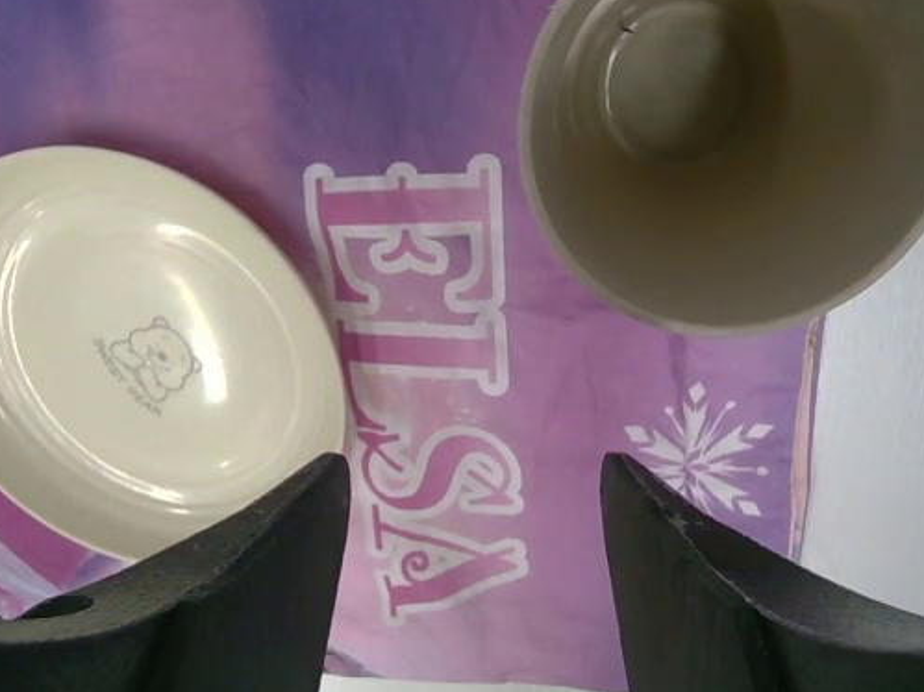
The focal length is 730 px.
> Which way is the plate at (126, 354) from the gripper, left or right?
left
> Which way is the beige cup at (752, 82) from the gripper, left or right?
right
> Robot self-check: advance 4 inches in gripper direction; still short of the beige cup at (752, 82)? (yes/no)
yes
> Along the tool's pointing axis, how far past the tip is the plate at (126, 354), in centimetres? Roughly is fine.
around 14 centimetres
